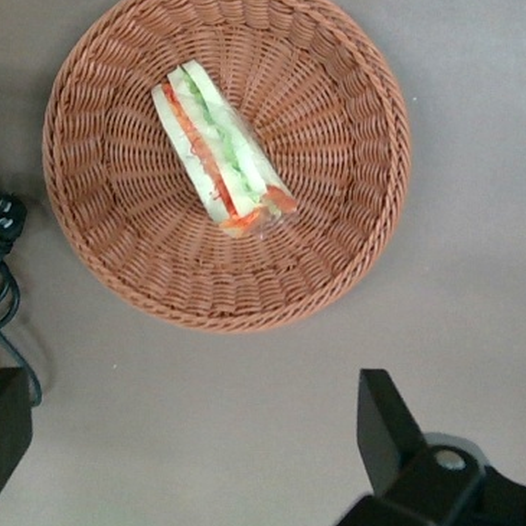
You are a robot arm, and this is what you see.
How far away along the pointing direction is the triangular white-bread sandwich seen at 219,149 from the gripper fingertips?

approx. 9.7 in

Is the closest approach of the TCP's axis to the triangular white-bread sandwich seen at 219,149 within 1 in?

no

